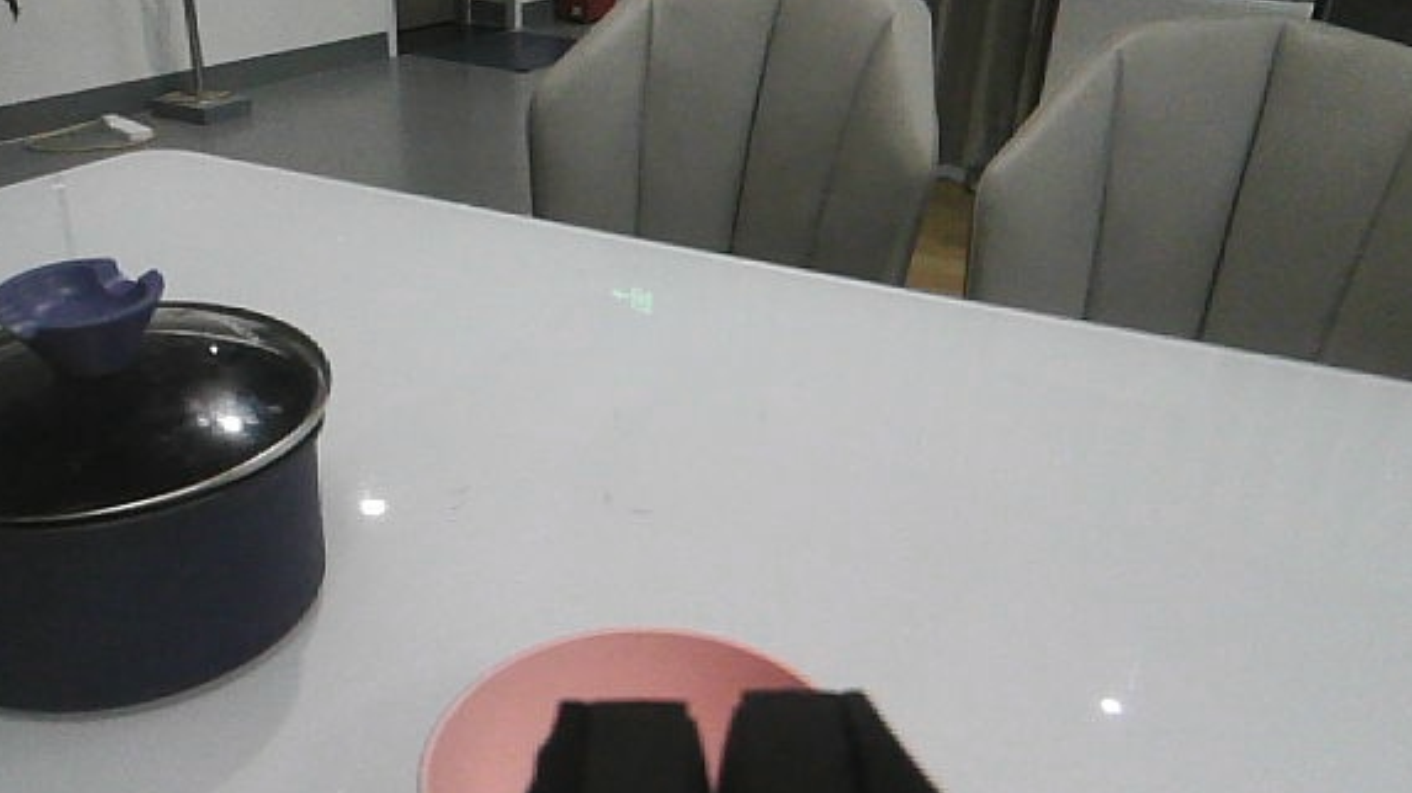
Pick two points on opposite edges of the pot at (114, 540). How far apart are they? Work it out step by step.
Physical span ~ 17.1 cm
Edge pixels: (117, 267), (117, 705)
Span in the image = 705 - 267 = 438 px
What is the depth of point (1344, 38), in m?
1.206
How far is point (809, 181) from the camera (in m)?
1.397
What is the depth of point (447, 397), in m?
0.716
